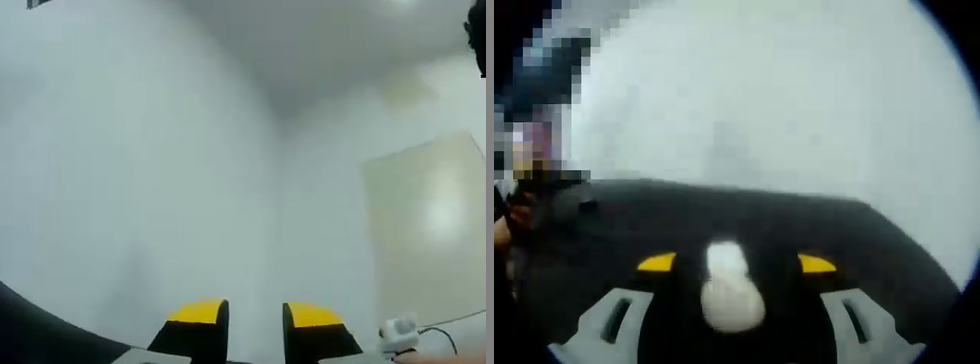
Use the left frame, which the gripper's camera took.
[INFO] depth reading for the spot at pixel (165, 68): 89.2 centimetres
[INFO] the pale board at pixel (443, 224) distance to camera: 53.2 centimetres
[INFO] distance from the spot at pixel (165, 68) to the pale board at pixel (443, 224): 129.8 centimetres
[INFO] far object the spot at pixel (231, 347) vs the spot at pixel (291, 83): the spot at pixel (291, 83)
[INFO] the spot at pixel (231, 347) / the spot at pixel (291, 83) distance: 159.0 centimetres
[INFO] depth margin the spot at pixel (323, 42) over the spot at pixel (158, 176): 41.3 centimetres
